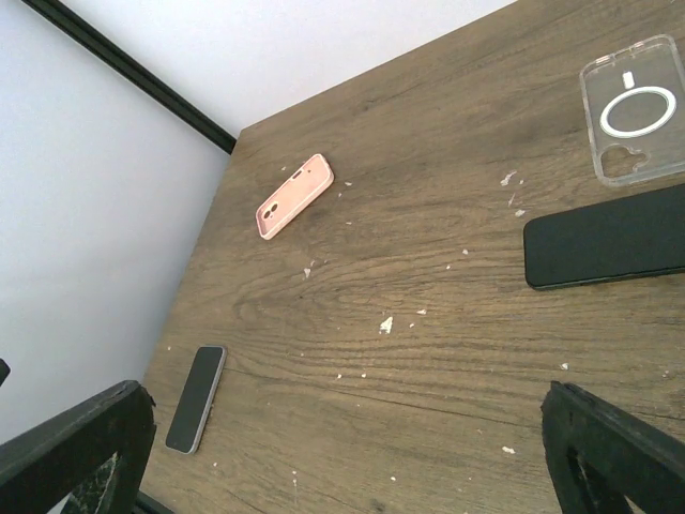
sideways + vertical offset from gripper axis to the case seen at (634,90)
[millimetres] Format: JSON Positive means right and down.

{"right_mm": 266, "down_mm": -49}

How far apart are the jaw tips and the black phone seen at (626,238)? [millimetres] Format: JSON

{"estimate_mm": 327}

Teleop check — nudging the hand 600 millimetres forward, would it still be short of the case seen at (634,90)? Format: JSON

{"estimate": false}

